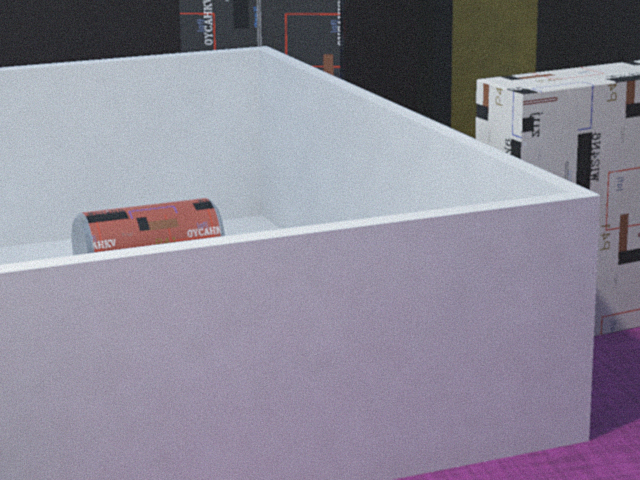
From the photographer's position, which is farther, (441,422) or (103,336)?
(441,422)

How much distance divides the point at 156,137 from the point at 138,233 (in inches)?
7.52

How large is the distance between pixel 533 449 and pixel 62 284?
13.50 inches

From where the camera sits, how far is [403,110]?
1.223 m

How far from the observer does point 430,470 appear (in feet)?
3.232

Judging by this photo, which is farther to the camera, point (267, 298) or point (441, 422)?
point (441, 422)

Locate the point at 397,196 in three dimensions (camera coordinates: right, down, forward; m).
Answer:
(0.062, -0.035, 1.233)

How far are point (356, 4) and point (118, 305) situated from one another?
114.2 centimetres

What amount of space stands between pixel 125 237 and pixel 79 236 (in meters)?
0.043

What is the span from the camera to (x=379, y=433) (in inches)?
37.89

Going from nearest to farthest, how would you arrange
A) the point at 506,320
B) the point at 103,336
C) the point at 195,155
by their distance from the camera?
the point at 103,336
the point at 506,320
the point at 195,155

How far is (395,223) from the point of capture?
926mm

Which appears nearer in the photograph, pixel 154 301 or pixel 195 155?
pixel 154 301

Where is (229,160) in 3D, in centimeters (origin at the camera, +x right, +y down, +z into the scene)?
(-8.9, -7.8, 151.1)

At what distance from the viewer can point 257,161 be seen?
152.3 cm

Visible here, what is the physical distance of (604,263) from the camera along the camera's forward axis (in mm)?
1199

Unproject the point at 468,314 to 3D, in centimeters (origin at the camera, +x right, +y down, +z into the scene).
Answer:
(9.3, 4.7, 96.4)

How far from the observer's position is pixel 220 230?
1.334 m

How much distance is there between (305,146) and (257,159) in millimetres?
125

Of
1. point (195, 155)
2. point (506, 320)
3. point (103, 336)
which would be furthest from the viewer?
point (195, 155)

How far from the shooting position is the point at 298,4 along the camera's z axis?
62.36 inches

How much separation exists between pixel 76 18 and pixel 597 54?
0.632m

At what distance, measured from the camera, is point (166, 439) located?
2.973 ft
